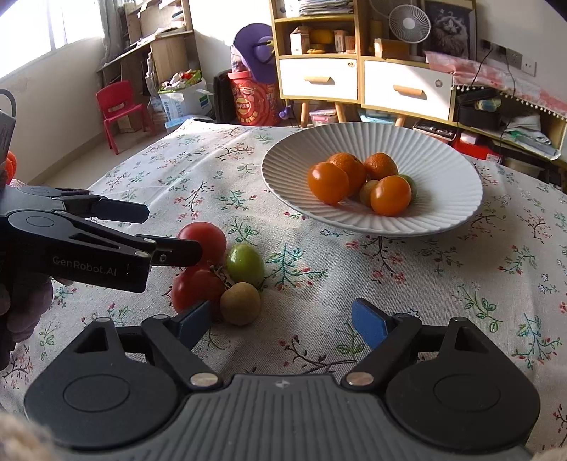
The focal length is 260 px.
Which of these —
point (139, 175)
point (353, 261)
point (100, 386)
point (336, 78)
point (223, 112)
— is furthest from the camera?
point (223, 112)

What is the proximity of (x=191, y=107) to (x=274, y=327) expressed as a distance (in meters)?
1.598

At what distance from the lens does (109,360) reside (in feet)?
0.173

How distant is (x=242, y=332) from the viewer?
0.514 feet

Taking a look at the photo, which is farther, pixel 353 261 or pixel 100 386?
pixel 353 261

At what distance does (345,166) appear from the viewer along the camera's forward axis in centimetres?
21.6

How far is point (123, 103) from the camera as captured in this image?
1562 millimetres

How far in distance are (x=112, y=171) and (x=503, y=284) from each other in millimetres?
549

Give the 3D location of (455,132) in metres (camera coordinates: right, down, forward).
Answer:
(0.710, -0.440, 0.833)

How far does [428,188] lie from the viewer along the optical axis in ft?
0.723

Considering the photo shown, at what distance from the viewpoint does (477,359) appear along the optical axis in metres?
0.052

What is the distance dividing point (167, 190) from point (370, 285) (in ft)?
0.836

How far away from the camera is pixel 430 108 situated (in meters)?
0.811

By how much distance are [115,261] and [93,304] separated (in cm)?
13.2

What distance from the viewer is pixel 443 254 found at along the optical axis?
0.590 feet

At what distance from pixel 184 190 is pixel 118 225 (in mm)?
89

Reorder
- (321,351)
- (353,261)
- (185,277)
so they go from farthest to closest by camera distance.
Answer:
(353,261) → (185,277) → (321,351)

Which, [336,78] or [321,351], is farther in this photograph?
[336,78]

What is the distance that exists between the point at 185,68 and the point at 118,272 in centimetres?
194.0

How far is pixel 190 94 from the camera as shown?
1.339 metres

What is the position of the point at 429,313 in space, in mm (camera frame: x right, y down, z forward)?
(95, 47, 146)

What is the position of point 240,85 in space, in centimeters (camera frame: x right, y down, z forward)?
(-20.7, -80.0, 117.8)

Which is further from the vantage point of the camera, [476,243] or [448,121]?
[448,121]
